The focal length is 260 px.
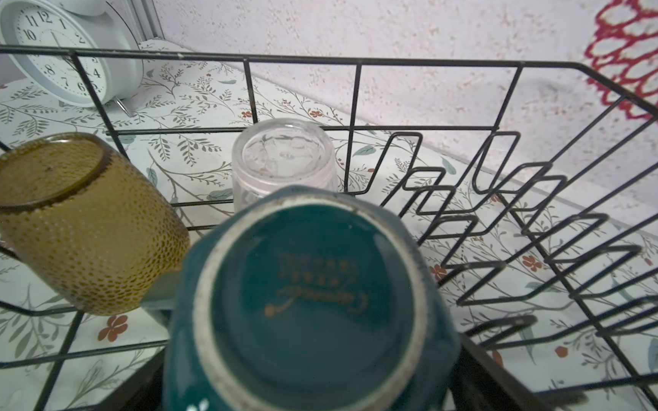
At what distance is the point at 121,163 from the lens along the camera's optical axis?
0.424 ft

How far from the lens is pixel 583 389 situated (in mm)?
175

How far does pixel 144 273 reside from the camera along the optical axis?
0.497ft

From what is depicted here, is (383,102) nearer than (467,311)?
No

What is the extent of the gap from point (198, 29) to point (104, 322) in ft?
1.546

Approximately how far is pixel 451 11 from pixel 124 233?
35.0cm

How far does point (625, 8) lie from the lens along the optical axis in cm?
22.2

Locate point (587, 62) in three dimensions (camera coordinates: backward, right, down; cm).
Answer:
(-25.2, 25.0, -12.9)

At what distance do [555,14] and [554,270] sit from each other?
0.220 metres

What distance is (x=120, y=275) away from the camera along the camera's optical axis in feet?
0.469

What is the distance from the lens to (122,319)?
174 millimetres

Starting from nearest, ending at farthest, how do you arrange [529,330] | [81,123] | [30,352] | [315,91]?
[30,352] → [529,330] → [81,123] → [315,91]

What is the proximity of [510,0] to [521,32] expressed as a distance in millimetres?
30

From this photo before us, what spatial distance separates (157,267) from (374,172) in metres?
0.209

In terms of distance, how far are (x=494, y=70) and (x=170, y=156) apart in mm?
372

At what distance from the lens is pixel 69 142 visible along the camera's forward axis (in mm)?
126

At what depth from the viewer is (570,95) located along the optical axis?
0.271 m

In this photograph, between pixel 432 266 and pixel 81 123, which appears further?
pixel 81 123

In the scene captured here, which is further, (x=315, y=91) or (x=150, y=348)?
(x=315, y=91)

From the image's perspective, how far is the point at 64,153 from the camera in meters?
0.122

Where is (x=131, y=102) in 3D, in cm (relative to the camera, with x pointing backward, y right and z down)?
(-33.4, -26.5, -12.8)

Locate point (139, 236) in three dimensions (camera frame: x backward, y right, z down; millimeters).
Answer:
(-141, -107, 16)

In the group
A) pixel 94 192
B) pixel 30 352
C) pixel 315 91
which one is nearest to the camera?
pixel 94 192
